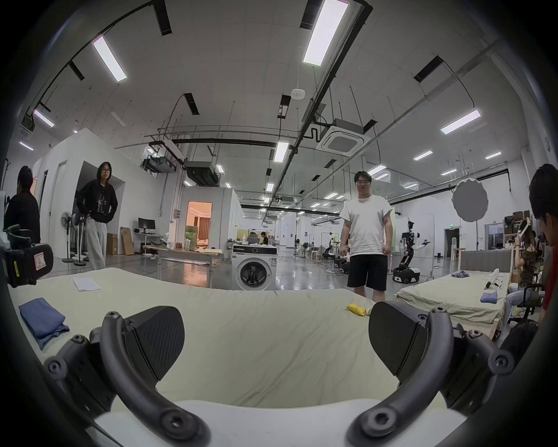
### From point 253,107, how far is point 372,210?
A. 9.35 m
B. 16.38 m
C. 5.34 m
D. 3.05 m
C

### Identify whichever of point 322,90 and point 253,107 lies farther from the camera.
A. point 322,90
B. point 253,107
B

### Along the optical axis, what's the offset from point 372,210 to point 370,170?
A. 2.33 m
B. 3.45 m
B

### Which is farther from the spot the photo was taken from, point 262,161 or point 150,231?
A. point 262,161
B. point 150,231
A

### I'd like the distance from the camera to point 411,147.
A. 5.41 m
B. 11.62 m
A

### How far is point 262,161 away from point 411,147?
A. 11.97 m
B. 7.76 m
B

